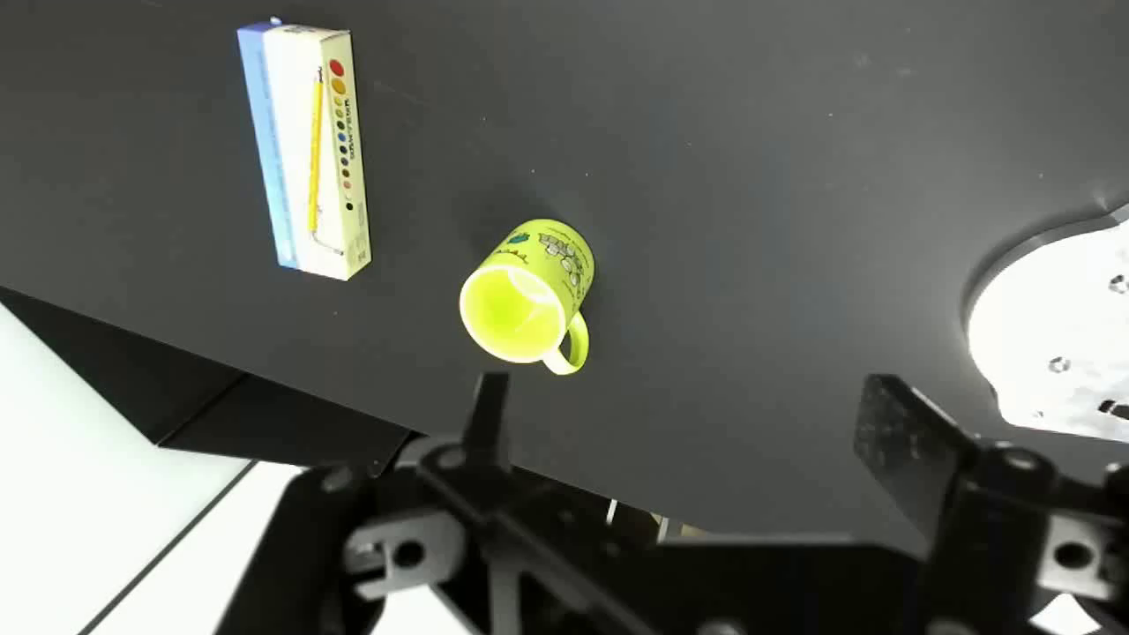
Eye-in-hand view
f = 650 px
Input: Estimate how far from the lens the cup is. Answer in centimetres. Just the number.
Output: 53.5
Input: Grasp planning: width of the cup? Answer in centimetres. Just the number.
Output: 9.6
